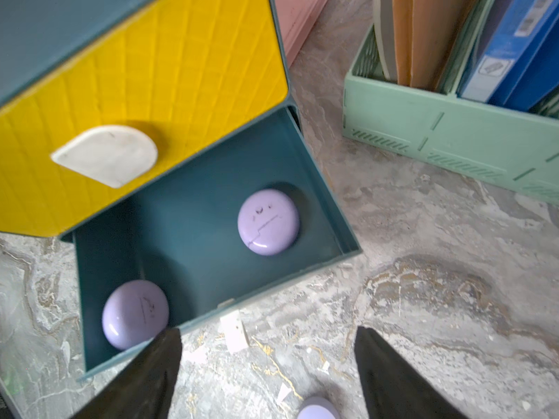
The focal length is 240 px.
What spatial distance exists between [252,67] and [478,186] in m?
0.257

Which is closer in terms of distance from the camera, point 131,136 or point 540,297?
point 131,136

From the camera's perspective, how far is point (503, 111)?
0.175 meters

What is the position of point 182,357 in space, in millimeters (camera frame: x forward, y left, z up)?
(268, 112, -159)

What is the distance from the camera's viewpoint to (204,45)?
0.096 m

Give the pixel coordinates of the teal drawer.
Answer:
(325, 203)

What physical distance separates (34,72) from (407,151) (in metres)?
0.290

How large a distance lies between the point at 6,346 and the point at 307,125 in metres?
0.530

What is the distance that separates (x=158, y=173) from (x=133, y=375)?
109 millimetres

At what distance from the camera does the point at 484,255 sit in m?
0.230

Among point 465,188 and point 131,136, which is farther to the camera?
point 465,188

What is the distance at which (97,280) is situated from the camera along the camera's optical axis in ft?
0.570

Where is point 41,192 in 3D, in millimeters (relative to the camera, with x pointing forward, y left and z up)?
(121, 129, 9)

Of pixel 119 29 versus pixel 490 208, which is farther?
pixel 490 208

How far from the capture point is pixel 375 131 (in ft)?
0.840

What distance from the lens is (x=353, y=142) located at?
11.35 inches

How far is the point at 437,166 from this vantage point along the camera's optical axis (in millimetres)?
256

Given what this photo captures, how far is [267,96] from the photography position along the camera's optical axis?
132 mm
